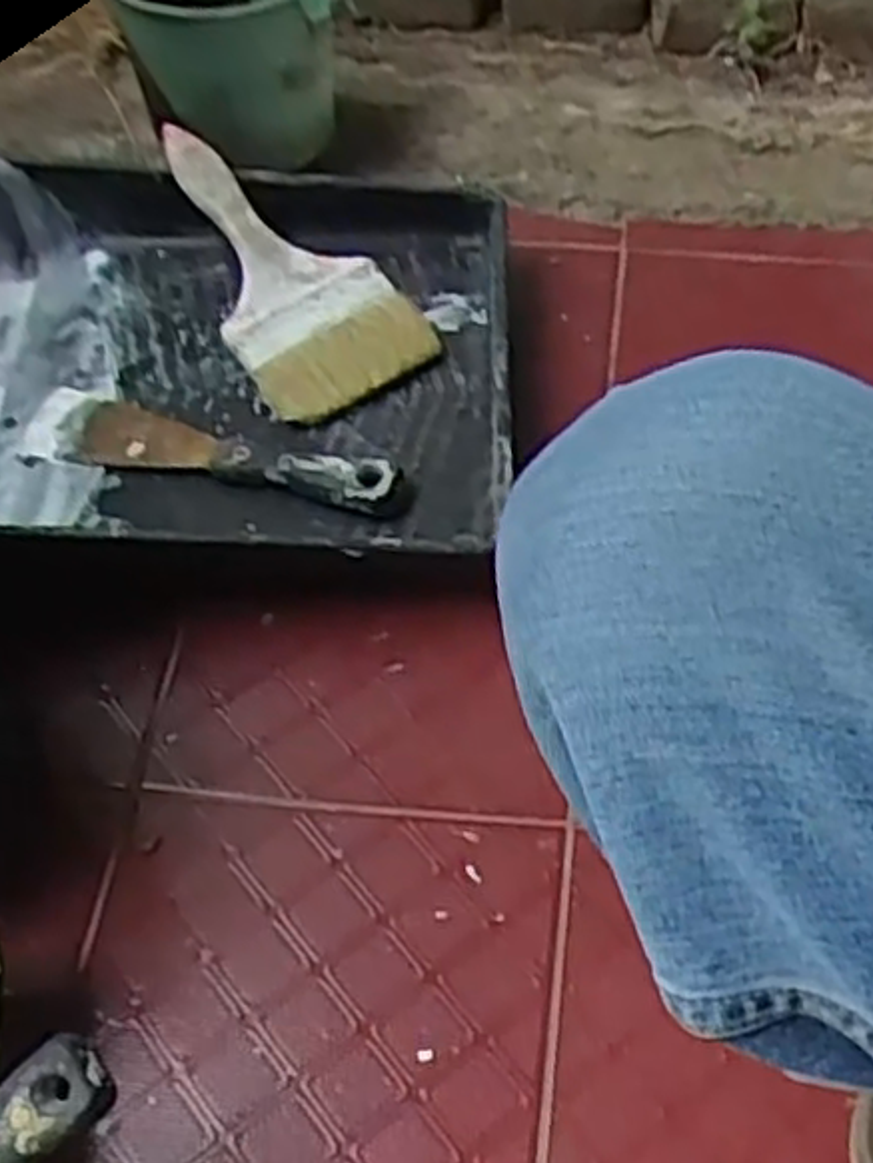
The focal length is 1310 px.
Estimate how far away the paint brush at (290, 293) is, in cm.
71.6
